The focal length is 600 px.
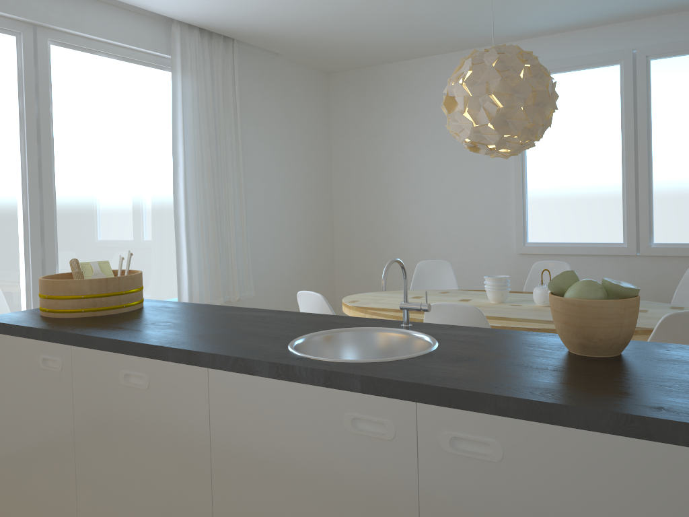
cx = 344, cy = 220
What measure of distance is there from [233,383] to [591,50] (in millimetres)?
4316

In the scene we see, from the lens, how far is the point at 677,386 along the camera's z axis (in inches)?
45.9

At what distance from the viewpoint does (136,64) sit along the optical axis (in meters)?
4.19

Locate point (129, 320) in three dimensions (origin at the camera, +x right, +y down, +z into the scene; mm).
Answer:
(-749, 346, 2076)

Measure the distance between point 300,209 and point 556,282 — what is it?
4.28m

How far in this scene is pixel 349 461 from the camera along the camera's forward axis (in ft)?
4.37

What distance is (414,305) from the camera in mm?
1814

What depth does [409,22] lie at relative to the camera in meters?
4.47

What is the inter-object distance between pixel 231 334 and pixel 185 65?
122 inches

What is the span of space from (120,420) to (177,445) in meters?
0.24

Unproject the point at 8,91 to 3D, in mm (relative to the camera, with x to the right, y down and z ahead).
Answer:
(-1935, -746, 3429)

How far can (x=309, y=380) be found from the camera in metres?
1.38

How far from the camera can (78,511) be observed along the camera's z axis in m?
1.89

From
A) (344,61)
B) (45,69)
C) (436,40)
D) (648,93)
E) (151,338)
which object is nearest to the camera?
(151,338)

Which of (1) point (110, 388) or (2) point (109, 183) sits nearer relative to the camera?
(1) point (110, 388)

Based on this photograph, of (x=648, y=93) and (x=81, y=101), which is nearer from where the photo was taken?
(x=81, y=101)

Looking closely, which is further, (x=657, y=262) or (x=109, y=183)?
(x=657, y=262)

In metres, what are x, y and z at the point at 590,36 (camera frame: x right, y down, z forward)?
(1.96, -1.47, 4.75)

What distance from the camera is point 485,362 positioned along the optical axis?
1.38 meters

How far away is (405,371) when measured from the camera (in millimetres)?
1322

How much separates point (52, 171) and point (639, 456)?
3.55 meters

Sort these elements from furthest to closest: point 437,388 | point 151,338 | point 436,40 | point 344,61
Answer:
point 344,61
point 436,40
point 151,338
point 437,388

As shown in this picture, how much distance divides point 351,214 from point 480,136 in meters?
2.85
